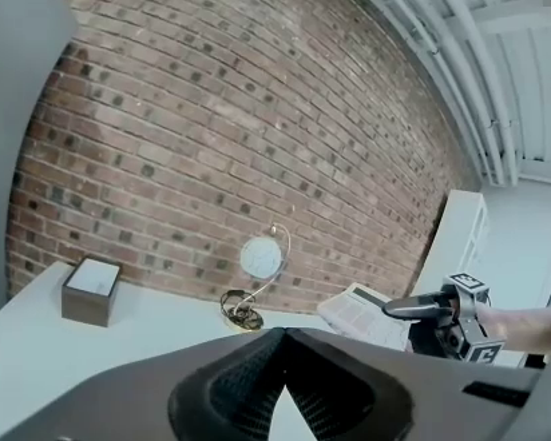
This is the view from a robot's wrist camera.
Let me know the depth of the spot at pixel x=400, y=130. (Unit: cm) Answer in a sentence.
The depth is 101.7 centimeters.
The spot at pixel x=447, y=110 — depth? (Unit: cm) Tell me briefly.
123.2 centimeters, roughly.
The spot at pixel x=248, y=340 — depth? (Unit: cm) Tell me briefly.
Close to 9.0 centimeters.
